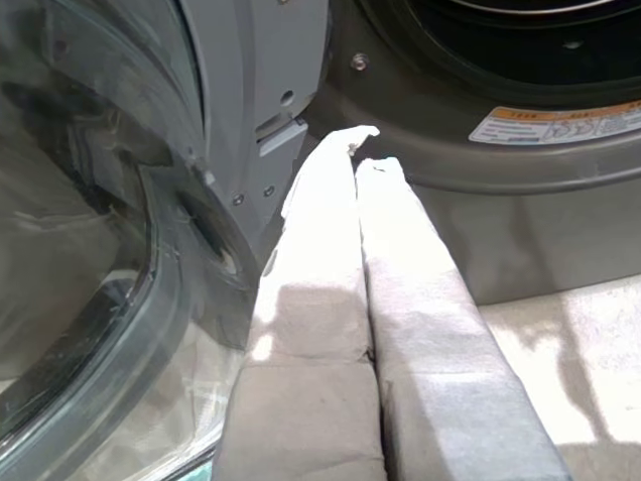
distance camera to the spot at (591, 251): 699 millimeters
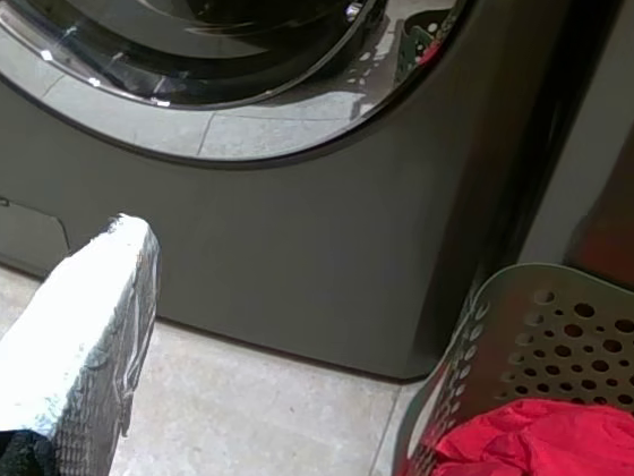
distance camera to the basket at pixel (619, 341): 662 millimeters
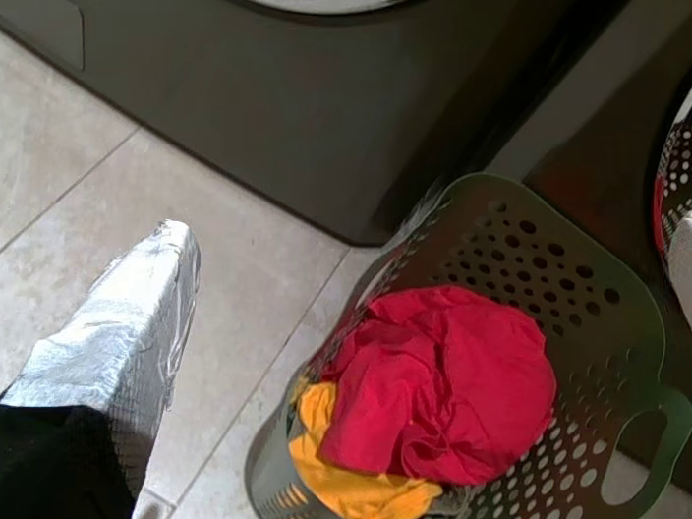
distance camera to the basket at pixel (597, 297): 679 millimeters
